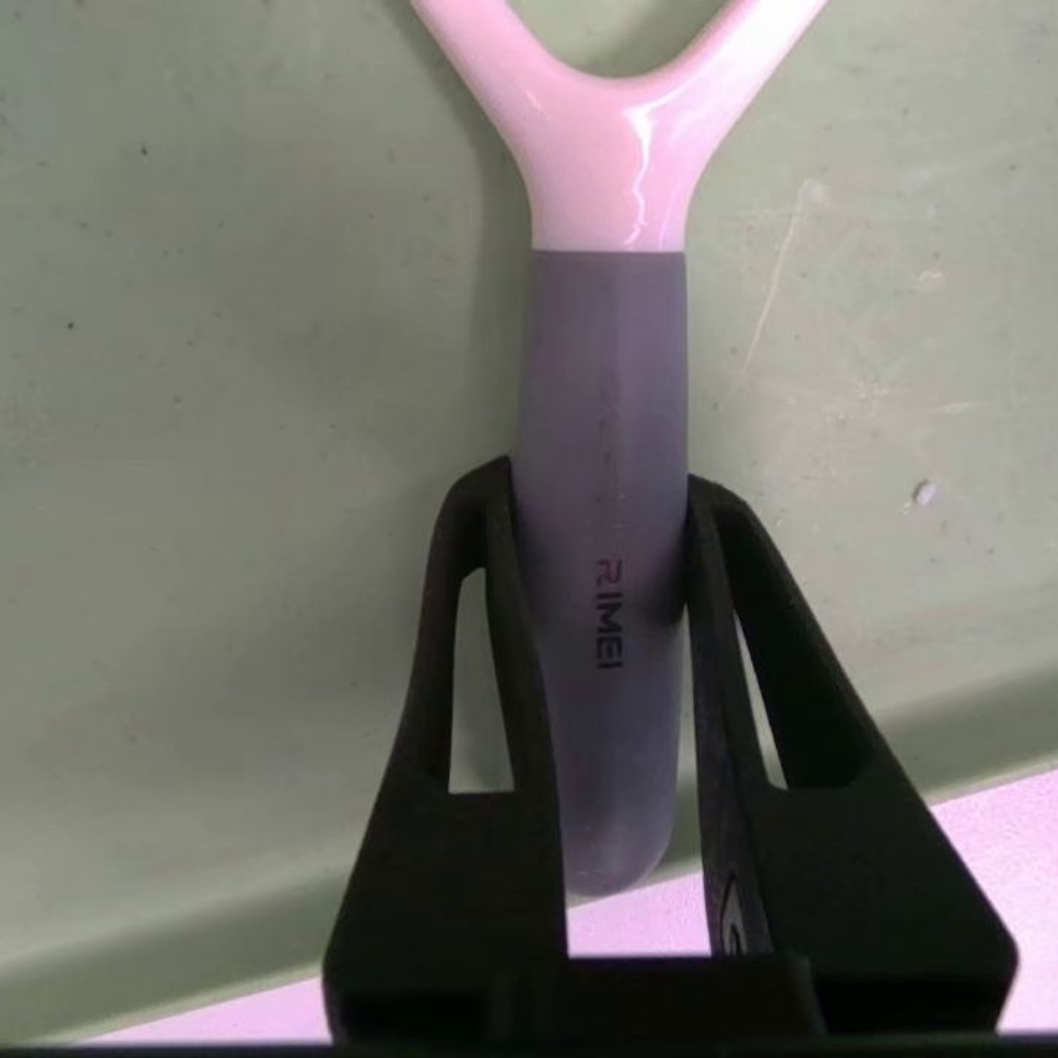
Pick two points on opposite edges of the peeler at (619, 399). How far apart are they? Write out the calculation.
Real size ≈ 9.8 cm
Edges: (619, 80), (619, 891)
Size in pixels = 891 − 80 = 811 px
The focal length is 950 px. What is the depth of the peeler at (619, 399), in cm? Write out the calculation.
Depth = focal length × real size ÷ size in pixels = 950 × 9.8 ÷ 811 = 11.5 cm
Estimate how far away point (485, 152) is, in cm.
11.0
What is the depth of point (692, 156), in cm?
10.1
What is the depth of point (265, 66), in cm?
10.6
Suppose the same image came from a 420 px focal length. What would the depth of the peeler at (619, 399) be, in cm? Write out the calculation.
Depth = focal length × real size ÷ size in pixels = 420 × 9.8 ÷ 811 = 5.1 cm
